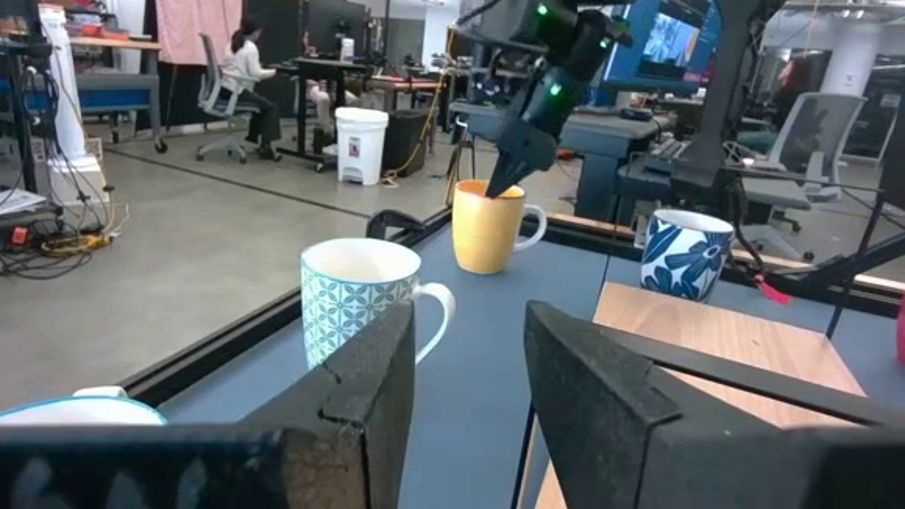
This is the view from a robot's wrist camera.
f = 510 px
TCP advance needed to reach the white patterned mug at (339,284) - 18.6 cm
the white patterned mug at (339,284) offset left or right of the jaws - 6.4 cm to the left
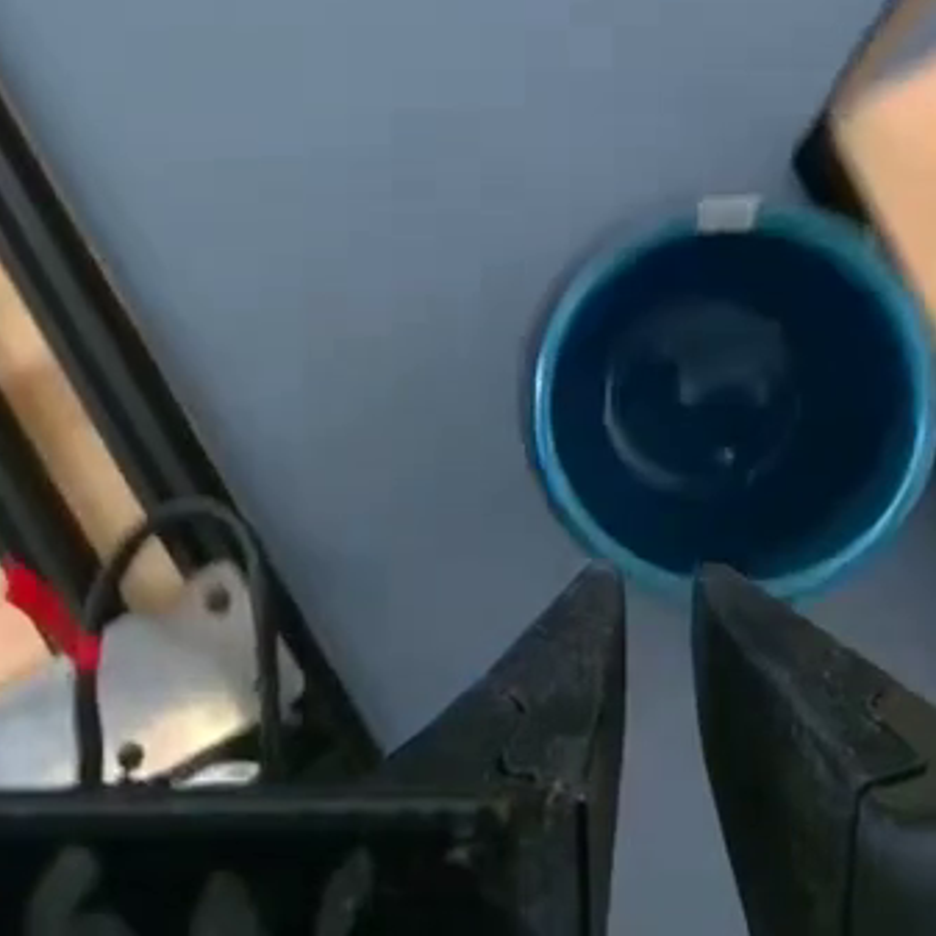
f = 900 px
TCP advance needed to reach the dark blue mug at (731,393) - 18.1 cm
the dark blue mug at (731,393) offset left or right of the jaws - 3.9 cm to the right
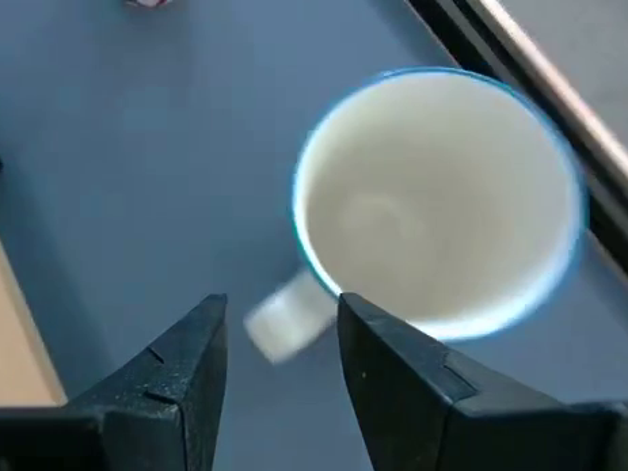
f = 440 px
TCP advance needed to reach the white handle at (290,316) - 5.0 cm
